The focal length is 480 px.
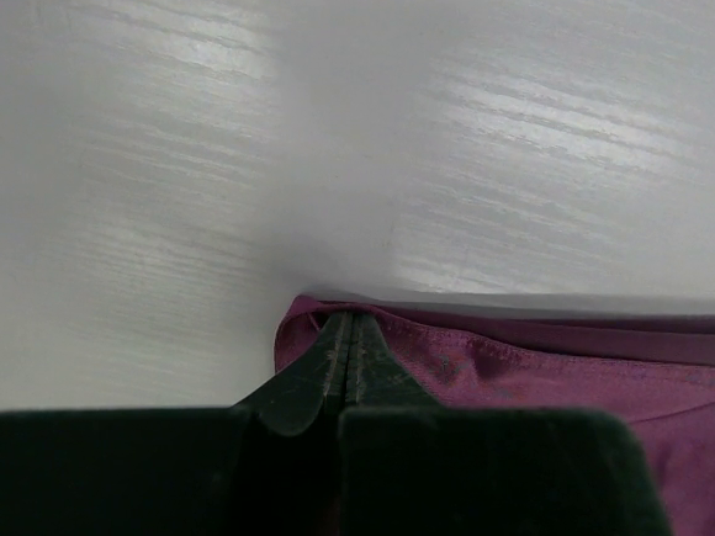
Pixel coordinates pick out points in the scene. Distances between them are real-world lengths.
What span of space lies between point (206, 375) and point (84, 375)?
3.9cm

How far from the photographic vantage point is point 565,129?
13.6 cm

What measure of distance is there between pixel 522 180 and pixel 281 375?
0.092m

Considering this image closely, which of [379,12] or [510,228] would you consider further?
[510,228]

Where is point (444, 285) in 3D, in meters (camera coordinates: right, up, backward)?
(0.028, -0.005, -0.153)

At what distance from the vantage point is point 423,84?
0.426 ft

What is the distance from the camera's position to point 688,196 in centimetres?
14.6

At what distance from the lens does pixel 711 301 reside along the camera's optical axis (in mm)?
161

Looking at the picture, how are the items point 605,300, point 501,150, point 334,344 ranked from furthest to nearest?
point 605,300, point 501,150, point 334,344

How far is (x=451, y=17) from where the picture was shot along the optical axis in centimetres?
12.4

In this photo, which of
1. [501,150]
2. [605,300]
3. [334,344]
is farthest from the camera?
[605,300]

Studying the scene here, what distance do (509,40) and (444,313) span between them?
82 millimetres

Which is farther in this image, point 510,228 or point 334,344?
point 510,228

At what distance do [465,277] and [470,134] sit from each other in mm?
44

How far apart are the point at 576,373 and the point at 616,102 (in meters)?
0.090

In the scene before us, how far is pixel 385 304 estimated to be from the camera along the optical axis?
0.154 metres

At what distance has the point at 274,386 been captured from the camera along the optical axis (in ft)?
0.292

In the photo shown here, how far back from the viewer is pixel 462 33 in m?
0.126

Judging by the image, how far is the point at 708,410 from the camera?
0.582ft

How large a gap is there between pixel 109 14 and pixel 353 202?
0.254 feet

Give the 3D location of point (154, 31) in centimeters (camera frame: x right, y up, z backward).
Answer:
(-5.1, 6.0, -12.2)

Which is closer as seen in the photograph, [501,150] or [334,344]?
[334,344]

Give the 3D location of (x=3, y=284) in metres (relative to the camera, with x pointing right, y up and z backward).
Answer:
(-0.105, -0.005, -0.145)
